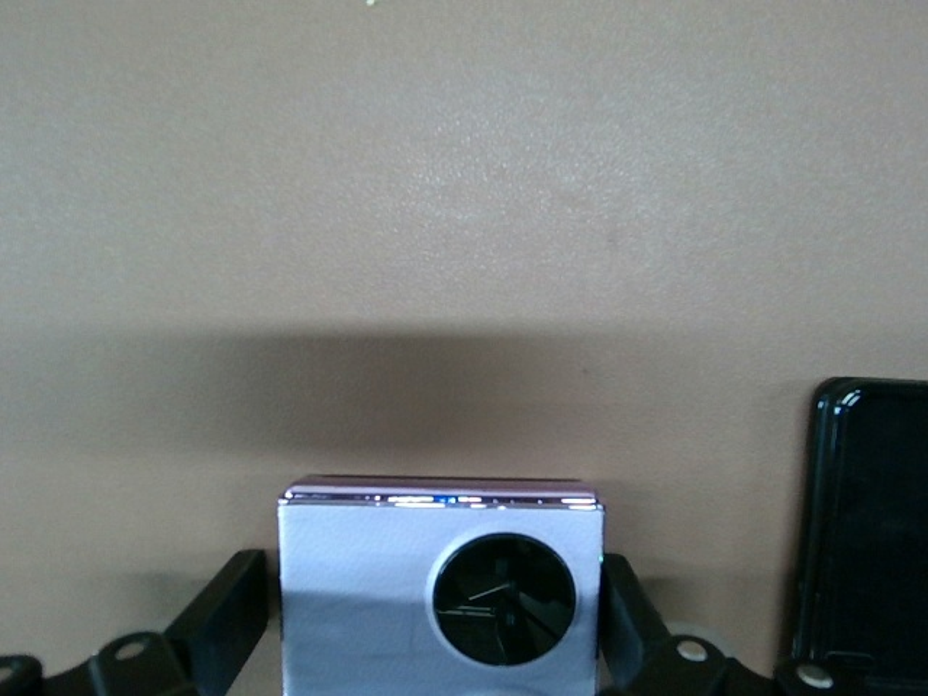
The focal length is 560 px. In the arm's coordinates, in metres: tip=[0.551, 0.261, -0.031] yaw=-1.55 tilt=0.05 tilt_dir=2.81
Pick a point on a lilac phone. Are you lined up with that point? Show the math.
Lilac phone: at (361, 580)
Going straight down, the gripper lands at: (433, 566)
Offset right in the picture ≈ -0.013 m
Offset up in the picture ≈ 0.017 m (measured parallel to the ground, though from here the point appears below the landing spot)
Picture right, in the arm's axes = (cos(yaw), sin(yaw)) = (cos(-1.55), sin(-1.55)) = (0.021, -1.000)
Picture up, in the arm's axes = (-sin(yaw), cos(yaw)) = (1.000, 0.021)
Move = offset right × picture right + offset up × picture up = -0.013 × (0.021, -1.000) + 0.017 × (1.000, 0.021) = (0.017, 0.013) m
Goal = tip + move = (0.551, 0.261) + (0.017, 0.013) = (0.568, 0.274) m
Distance to move = √(0.017² + 0.013²) = 0.021 m
Lined up (within 0.02 m)? 0.021 ≥ 0.02, so no
